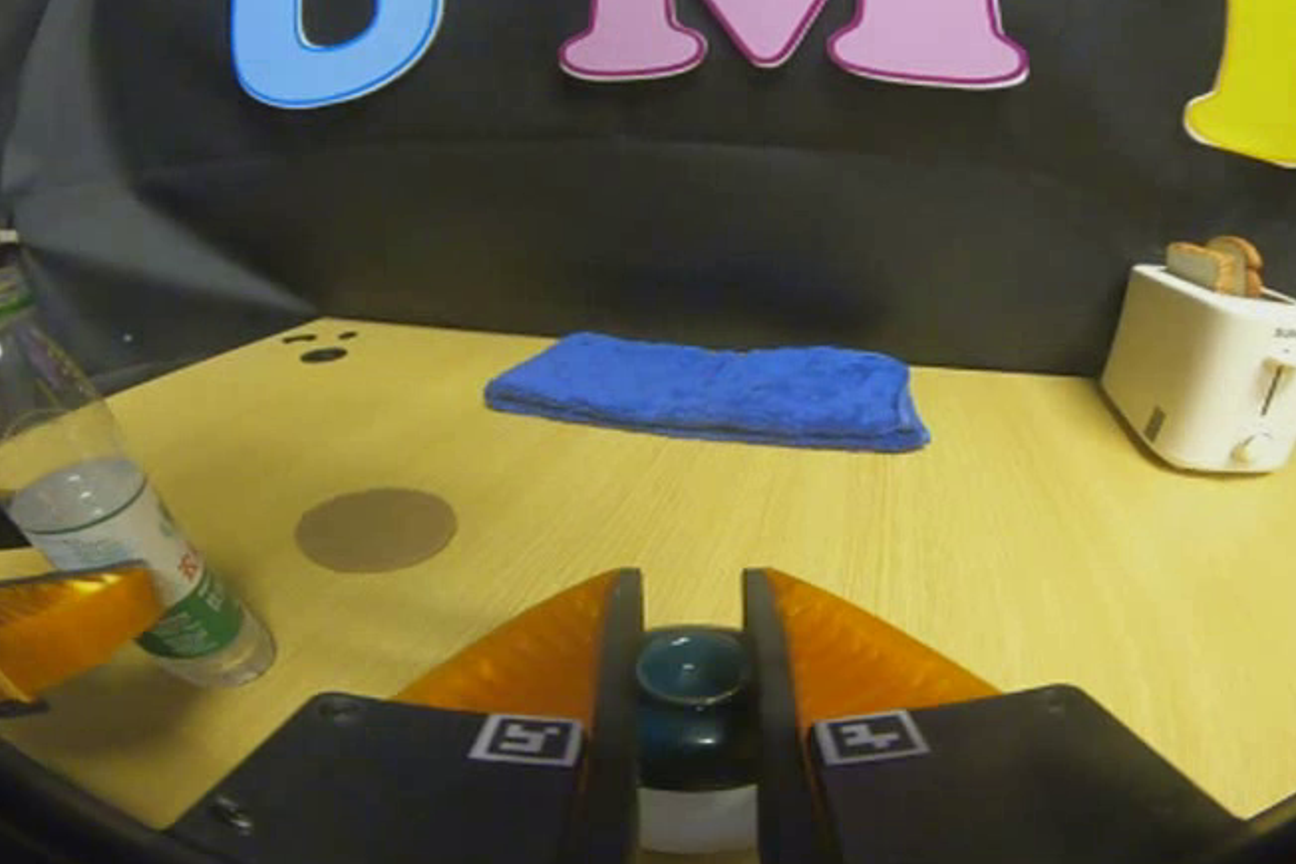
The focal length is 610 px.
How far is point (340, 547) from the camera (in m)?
0.291
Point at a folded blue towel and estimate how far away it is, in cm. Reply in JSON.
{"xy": [704, 390], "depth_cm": 47.7}
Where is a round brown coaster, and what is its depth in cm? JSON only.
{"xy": [376, 529], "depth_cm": 31.3}
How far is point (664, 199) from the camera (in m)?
0.502
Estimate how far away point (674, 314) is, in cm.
57.5
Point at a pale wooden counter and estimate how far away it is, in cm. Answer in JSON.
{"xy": [1102, 569], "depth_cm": 26.4}
